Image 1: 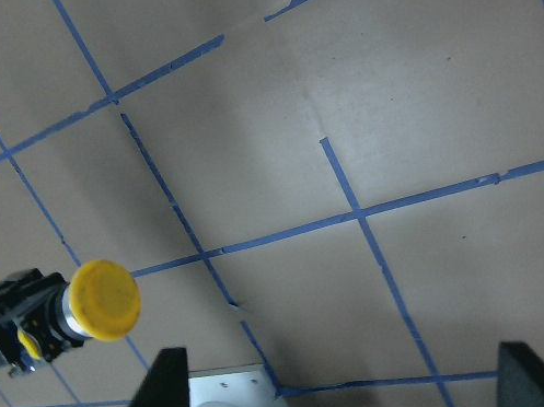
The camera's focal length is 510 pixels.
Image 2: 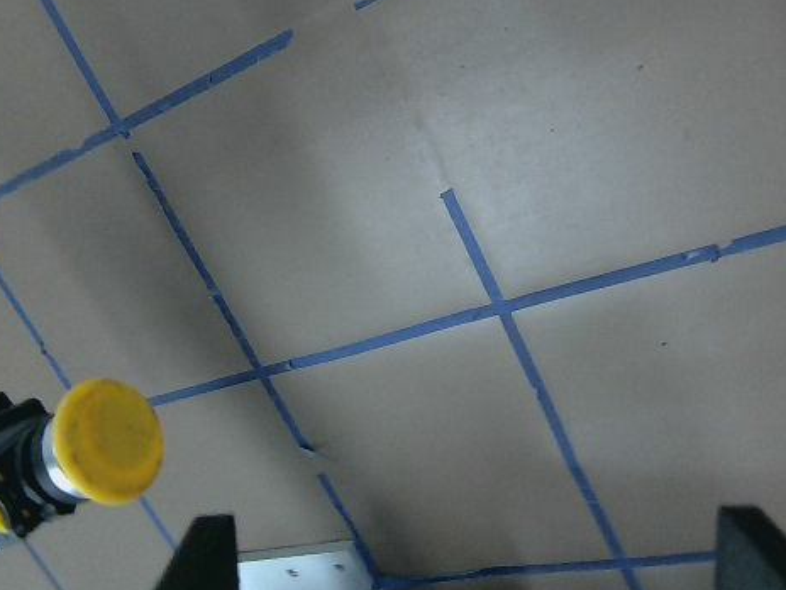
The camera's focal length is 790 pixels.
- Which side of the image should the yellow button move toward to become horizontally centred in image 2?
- Right.
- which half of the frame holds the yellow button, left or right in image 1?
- Left.
